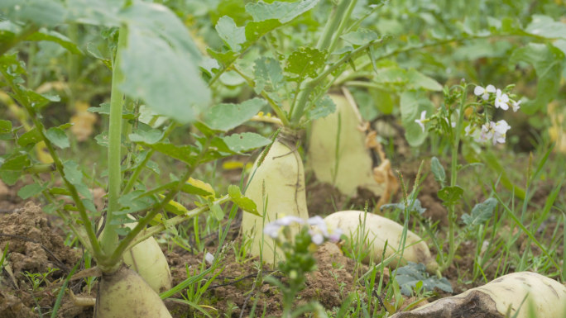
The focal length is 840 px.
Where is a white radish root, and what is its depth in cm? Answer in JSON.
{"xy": [276, 196], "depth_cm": 92.6}
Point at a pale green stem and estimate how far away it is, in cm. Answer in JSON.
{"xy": [115, 149], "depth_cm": 71.5}
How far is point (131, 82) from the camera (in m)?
0.52
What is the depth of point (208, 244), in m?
0.99
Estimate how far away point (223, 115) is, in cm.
66.8
